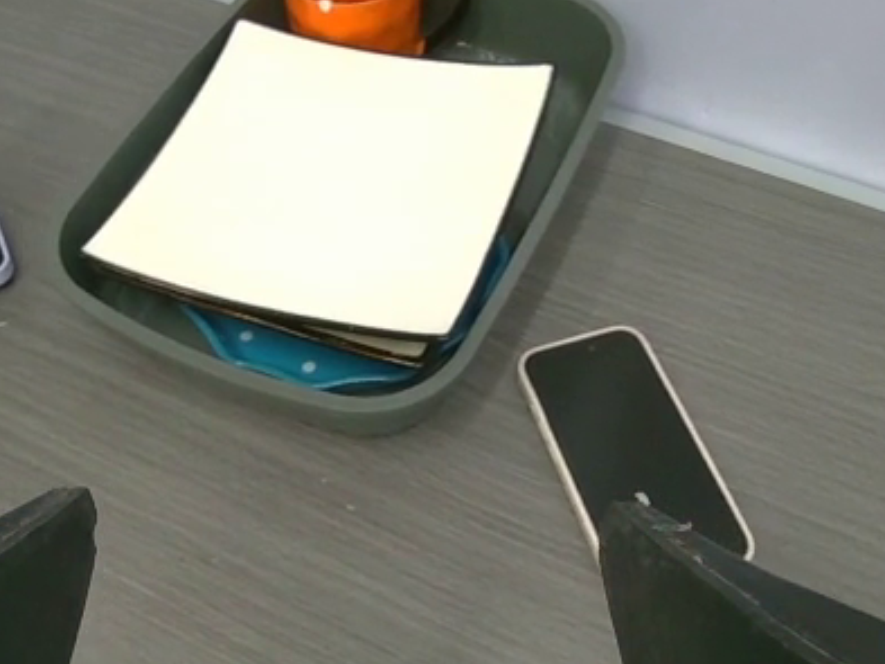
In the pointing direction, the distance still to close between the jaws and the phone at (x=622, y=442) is 204 mm.
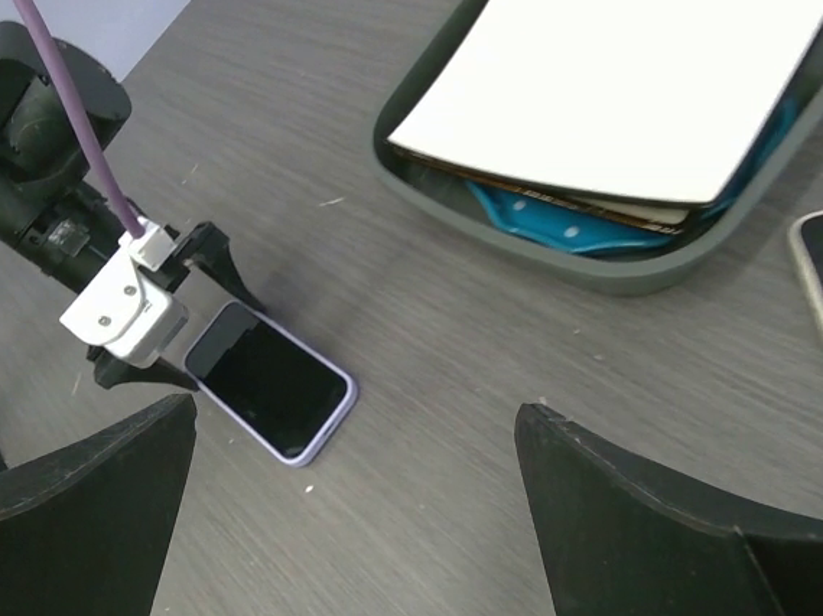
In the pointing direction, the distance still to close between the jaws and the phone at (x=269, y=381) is 167 mm.
